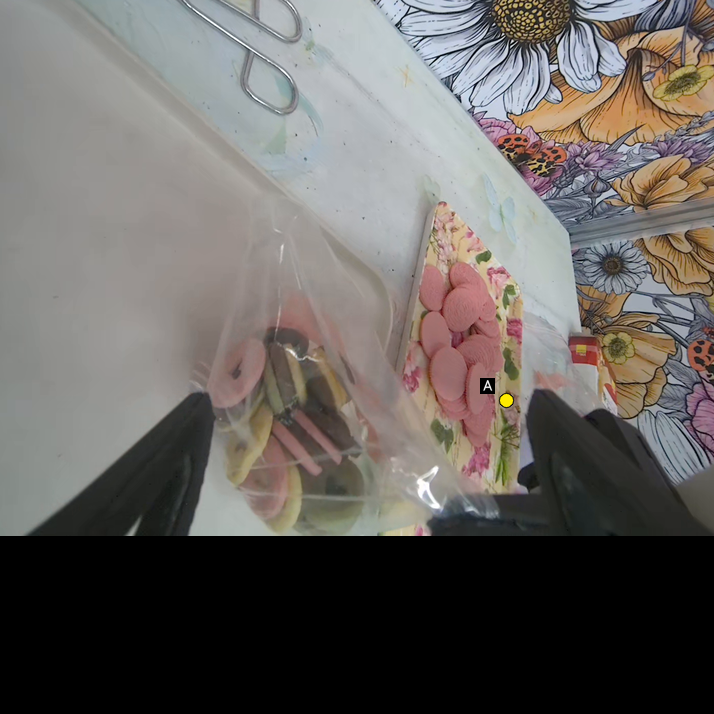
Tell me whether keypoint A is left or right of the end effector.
That's right.
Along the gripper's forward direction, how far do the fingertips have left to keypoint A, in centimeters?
Approximately 21.4 cm.
